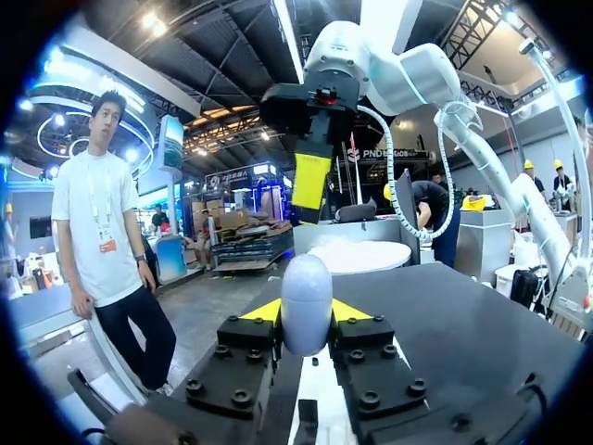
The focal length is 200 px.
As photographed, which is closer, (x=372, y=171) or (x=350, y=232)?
(x=350, y=232)

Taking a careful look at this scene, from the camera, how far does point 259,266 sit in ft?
8.677

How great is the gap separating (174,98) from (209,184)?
10.735 feet

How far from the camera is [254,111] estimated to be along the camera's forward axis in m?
4.869

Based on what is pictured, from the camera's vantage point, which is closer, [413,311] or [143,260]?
[413,311]

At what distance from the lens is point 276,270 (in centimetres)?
300.6

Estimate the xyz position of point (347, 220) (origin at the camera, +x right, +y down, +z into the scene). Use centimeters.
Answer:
(30.6, -4.9, 138.5)

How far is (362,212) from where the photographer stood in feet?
4.434

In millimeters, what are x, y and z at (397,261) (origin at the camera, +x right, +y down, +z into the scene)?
(436, 165, 838)

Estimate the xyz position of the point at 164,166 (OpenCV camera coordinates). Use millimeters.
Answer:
(-2160, -929, 2315)

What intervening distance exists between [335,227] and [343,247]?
0.647 ft

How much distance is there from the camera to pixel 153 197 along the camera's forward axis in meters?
3.880

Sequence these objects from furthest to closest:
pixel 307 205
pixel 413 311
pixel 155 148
pixel 155 148
pixel 413 311
pixel 307 205

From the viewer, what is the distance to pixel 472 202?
4.775 feet

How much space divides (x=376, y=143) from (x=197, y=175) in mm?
5660

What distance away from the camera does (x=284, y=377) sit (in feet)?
0.728

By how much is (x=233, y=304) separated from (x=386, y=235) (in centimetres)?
167.6

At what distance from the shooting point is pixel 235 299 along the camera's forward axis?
2027 mm

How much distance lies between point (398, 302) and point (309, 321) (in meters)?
0.424

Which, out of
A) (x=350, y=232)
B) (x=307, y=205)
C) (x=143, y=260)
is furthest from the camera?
(x=350, y=232)

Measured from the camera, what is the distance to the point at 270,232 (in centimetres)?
302.7

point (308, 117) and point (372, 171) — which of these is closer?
point (308, 117)

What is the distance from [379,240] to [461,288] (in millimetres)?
967
